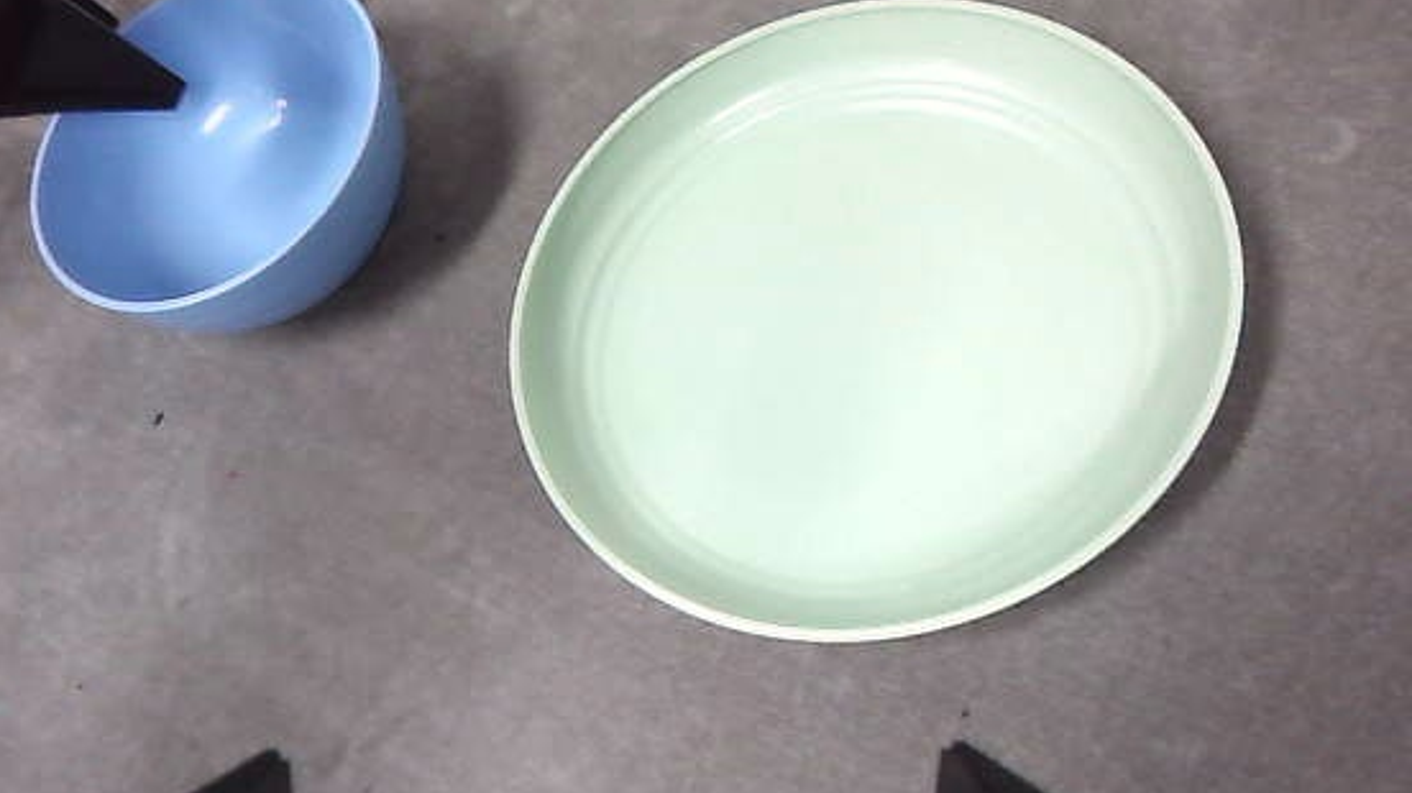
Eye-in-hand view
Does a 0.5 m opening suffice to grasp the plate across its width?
Yep.
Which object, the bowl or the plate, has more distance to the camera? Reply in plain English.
It's the bowl.
